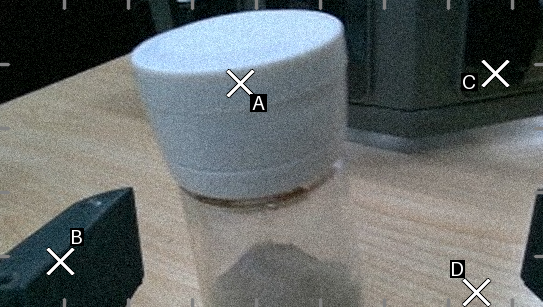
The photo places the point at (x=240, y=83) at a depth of 3.9 inches.
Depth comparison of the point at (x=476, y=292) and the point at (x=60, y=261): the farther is the point at (x=476, y=292).
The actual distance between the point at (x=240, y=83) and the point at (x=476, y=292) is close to 6.0 inches.
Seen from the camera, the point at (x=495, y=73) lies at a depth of 10.0 inches.
